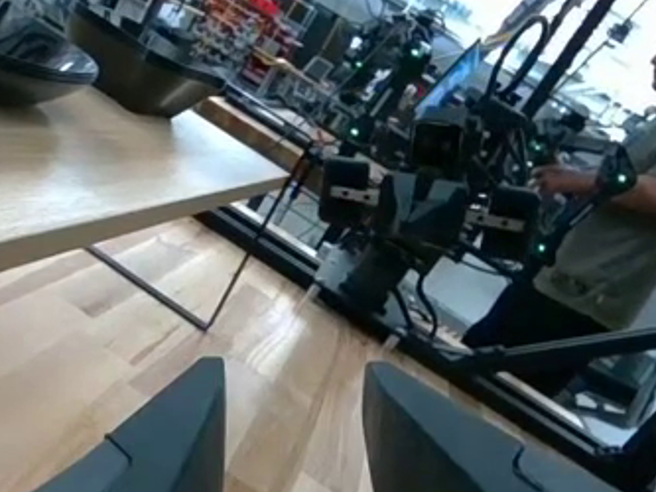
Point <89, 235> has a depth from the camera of 22.9 centimeters.
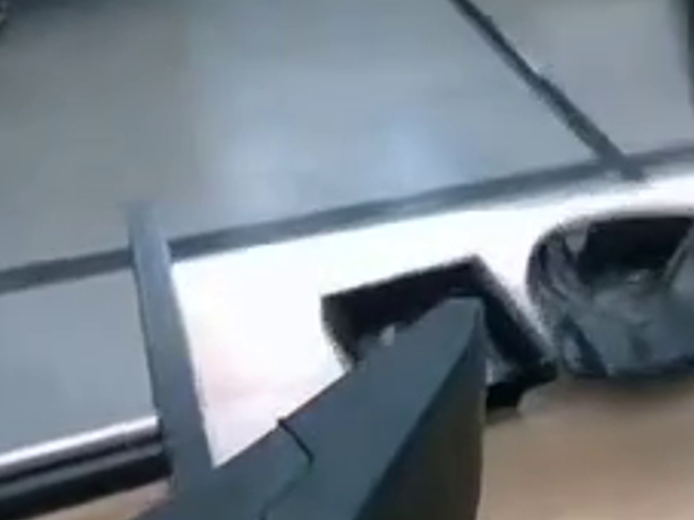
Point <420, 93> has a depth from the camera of 261.3 centimeters.
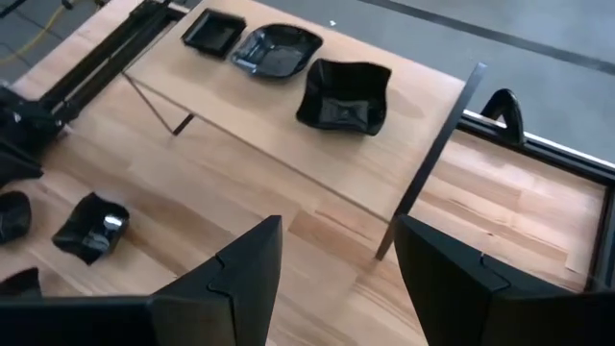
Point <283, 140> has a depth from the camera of 34.9 centimeters.
